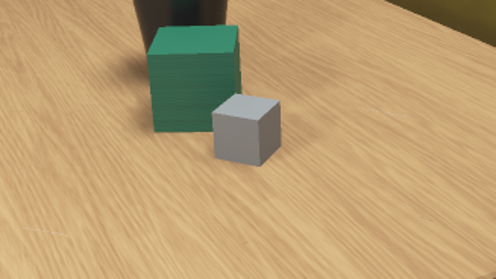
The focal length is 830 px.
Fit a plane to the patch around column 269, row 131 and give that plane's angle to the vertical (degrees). 0
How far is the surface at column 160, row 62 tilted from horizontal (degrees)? 88
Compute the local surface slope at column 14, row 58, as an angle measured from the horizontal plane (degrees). 0
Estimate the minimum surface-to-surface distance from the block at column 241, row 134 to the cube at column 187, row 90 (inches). 0.4
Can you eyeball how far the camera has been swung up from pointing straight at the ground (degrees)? 64
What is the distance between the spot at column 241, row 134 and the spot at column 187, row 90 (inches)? 2.4
